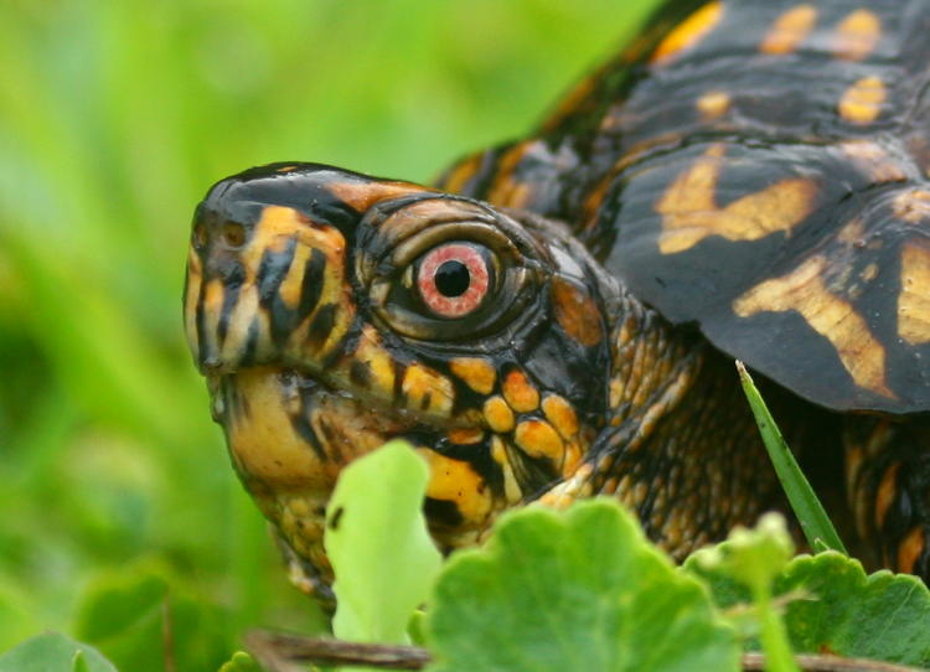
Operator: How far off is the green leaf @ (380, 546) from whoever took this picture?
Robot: 16.3 centimetres
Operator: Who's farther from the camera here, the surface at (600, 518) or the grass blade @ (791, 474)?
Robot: The grass blade @ (791, 474)
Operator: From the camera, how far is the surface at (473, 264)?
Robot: 19.2 centimetres
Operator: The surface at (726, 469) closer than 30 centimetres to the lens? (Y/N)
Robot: Y
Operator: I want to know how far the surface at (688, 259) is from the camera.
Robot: 20.5 centimetres
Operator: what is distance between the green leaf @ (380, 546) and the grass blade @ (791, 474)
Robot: 4.0 centimetres
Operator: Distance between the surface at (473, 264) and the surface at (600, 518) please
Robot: 4.5 centimetres
